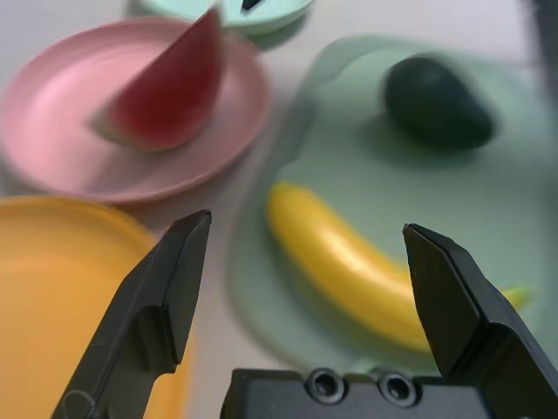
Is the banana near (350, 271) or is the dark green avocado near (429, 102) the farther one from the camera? The dark green avocado is further.
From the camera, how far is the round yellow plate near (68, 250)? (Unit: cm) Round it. Around 21 cm.
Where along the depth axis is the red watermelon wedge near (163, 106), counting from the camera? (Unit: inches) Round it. Close to 8 in.
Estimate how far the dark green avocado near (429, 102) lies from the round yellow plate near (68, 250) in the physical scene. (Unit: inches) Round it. Approximately 10 in.
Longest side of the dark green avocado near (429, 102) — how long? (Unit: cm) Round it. It measures roughly 9 cm.
